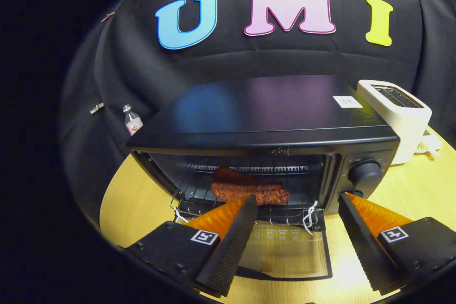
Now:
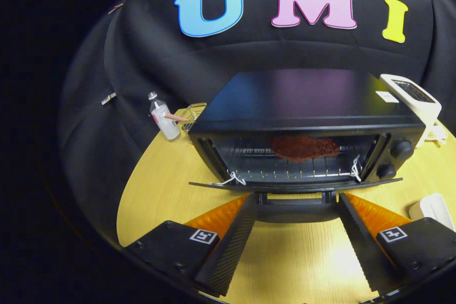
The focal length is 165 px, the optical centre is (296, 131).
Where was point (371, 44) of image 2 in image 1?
[353, 49]
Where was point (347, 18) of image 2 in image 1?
[324, 22]
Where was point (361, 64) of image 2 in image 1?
[344, 72]
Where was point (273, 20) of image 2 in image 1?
[246, 29]
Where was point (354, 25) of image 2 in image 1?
[332, 29]
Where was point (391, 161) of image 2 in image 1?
[354, 188]
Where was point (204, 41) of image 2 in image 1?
[181, 53]
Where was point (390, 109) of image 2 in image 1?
[346, 117]
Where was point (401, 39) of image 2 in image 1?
[387, 41]
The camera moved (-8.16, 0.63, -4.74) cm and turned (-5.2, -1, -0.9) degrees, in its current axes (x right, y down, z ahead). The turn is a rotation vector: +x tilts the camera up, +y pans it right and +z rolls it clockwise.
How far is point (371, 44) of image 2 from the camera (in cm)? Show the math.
Same point in image 1: (353, 49)
Lens distortion: too large to triangulate
Depth by eye ≈ 59.2 cm
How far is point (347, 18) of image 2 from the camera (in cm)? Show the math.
Same point in image 1: (324, 22)
Lens distortion: too large to triangulate
Depth by eye ≈ 50.1 cm
